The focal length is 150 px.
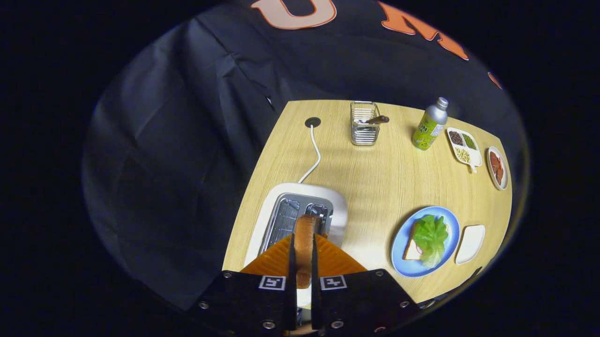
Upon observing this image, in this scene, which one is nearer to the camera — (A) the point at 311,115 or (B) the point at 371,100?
(A) the point at 311,115

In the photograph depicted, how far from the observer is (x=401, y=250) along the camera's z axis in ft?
0.829

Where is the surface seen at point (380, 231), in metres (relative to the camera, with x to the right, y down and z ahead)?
(0.174, 0.152, 0.300)

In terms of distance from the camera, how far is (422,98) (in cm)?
41.4

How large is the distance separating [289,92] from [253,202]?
2.406ft

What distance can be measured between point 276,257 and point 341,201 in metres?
0.125

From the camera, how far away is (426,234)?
0.741ft

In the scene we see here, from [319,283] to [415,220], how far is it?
1.060ft

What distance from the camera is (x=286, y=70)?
59.9 centimetres

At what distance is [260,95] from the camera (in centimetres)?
72.9

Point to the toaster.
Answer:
[300,213]

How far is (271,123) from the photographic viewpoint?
91.0cm

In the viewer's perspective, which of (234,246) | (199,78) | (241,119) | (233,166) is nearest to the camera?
(234,246)

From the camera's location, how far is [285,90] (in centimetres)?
75.9

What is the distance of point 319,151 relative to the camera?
0.446m

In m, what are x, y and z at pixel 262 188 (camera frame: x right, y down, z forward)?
(-0.124, 0.049, 0.440)

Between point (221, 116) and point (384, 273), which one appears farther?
point (221, 116)

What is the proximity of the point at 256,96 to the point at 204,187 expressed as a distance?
61.6 centimetres
